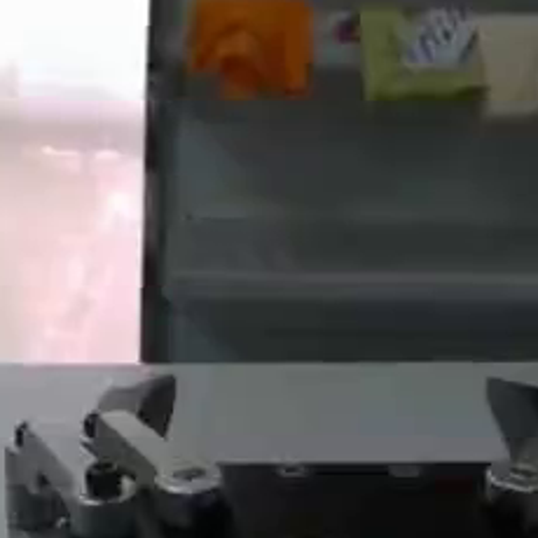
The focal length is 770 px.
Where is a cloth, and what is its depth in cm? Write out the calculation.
Location: (251, 29)
Endpoints: (190, 45), (312, 45)
Span in the image = 312 − 190 = 122 px
Real span ≈ 18.0 cm
Depth = focal length × real span ÷ span in the image = 770 × 18.0 ÷ 122 = 113.6 cm
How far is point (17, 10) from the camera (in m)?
1.64
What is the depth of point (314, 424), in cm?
55.4
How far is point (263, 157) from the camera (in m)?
1.55
